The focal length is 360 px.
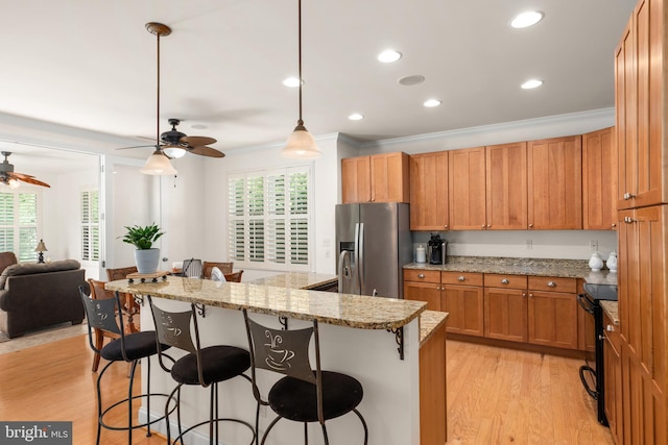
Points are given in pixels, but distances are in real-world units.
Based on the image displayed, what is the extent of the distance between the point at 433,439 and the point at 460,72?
2.65 meters

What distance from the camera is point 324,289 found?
3.05 meters

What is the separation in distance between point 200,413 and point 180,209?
420cm

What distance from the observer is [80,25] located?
7.22 ft

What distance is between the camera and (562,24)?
87.3 inches

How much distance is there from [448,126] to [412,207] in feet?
3.68

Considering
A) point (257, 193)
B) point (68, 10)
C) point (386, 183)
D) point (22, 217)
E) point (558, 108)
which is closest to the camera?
point (68, 10)

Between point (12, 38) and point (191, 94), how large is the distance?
50.8 inches

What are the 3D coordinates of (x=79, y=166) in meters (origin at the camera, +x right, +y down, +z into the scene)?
(-5.49, -1.22, 7.69)

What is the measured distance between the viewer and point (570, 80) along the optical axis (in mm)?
3086

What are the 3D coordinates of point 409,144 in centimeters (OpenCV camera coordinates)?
(107, -111, 505)

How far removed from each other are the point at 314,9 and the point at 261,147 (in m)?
3.69

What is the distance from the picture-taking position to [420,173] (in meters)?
4.71

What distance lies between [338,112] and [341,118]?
0.75 ft

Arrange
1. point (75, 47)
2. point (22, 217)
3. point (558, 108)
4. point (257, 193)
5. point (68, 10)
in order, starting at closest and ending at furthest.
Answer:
1. point (68, 10)
2. point (75, 47)
3. point (558, 108)
4. point (257, 193)
5. point (22, 217)

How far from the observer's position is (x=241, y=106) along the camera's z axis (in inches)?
148

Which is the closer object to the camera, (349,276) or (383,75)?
(383,75)

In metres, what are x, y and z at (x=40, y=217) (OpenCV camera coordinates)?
(-6.98, -0.12, 8.45)

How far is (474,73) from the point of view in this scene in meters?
2.94

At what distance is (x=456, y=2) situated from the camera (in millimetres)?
2002

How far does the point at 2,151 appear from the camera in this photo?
625 centimetres

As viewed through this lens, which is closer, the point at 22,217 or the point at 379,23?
the point at 379,23

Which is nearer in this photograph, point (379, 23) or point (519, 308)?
point (379, 23)
